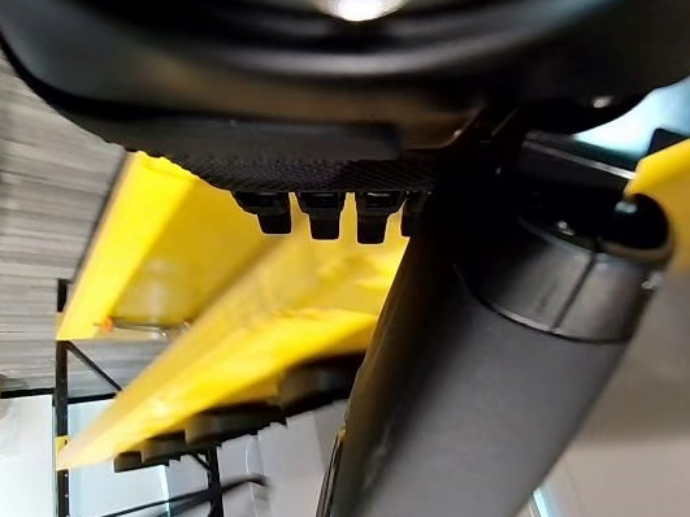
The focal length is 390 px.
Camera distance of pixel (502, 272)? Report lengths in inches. 2.4 in
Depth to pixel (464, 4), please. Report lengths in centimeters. 4.3 cm
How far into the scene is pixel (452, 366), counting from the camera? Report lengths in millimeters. 70 mm
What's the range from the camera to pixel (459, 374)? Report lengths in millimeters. 69 mm
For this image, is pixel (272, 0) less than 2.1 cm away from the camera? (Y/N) N
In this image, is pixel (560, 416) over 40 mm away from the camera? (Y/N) Y
